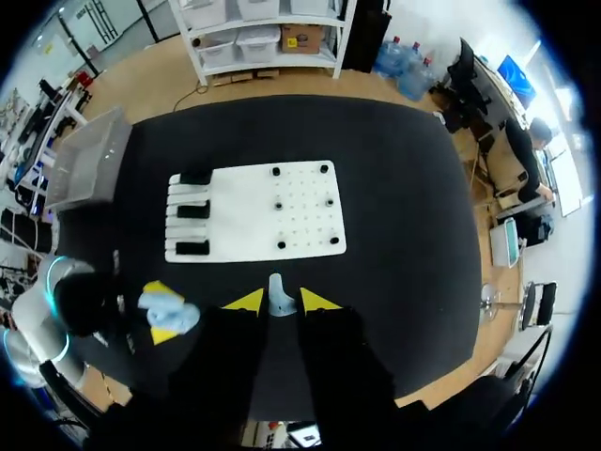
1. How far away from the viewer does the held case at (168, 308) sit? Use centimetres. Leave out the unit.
13.3
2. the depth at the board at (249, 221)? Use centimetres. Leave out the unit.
30.2
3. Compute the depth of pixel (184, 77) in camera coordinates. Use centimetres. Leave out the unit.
138.7
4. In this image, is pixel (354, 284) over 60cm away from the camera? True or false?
false
